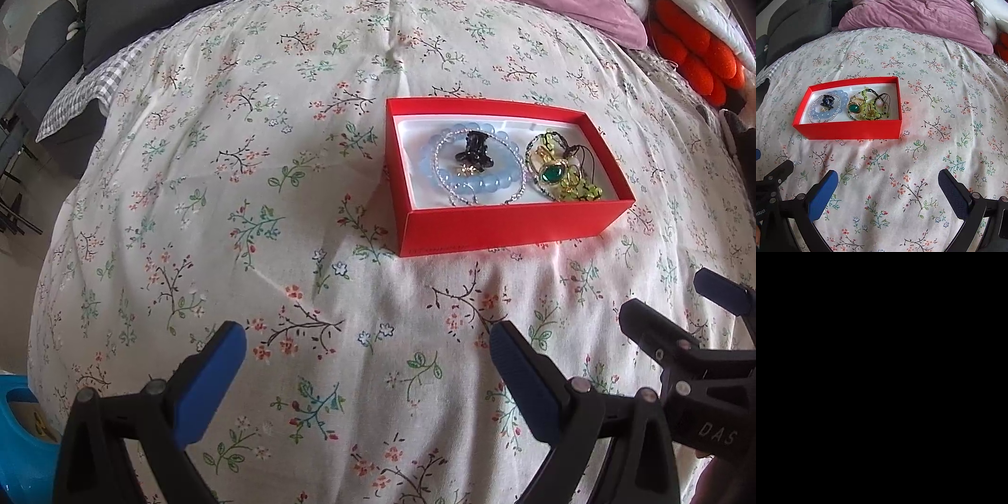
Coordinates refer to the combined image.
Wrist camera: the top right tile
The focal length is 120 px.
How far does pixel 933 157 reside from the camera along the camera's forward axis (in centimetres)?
17.0

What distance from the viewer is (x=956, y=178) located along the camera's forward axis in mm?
152

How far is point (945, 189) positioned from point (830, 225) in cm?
17.7

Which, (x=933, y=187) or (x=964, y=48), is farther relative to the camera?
(x=964, y=48)

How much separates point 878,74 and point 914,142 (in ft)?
0.613

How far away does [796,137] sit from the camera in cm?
20.4

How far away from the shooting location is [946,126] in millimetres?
199

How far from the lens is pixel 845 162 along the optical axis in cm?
18.0

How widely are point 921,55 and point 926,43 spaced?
0.243 feet

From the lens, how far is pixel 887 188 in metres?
0.156

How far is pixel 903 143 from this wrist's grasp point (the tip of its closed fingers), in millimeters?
71

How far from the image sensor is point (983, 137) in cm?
18.1

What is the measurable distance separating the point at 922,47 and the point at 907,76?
0.476ft

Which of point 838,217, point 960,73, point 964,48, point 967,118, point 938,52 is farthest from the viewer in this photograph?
point 964,48

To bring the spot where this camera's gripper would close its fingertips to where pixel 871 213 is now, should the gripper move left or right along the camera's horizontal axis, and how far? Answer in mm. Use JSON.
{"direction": "left", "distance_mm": 25}

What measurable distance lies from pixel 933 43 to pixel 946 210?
45.6cm

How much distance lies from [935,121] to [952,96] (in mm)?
87

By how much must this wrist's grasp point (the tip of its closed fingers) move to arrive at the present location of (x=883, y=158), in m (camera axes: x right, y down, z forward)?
(-0.006, 0.003, 0.055)

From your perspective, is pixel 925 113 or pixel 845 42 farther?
pixel 845 42

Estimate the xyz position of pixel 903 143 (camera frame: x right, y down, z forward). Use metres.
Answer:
(0.035, 0.029, 0.189)

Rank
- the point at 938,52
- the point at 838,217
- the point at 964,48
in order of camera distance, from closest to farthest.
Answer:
the point at 838,217 < the point at 938,52 < the point at 964,48

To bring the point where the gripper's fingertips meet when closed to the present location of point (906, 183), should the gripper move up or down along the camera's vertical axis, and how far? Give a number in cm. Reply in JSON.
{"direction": "down", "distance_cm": 3.5}

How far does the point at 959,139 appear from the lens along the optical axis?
0.595 feet

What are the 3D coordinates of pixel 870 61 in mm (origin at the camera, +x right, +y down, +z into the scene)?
(-33, -180, 298)

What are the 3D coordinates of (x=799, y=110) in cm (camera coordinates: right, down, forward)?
(-15.1, -3.1, 18.1)

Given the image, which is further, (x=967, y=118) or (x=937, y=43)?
(x=937, y=43)

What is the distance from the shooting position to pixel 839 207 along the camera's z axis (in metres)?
0.146
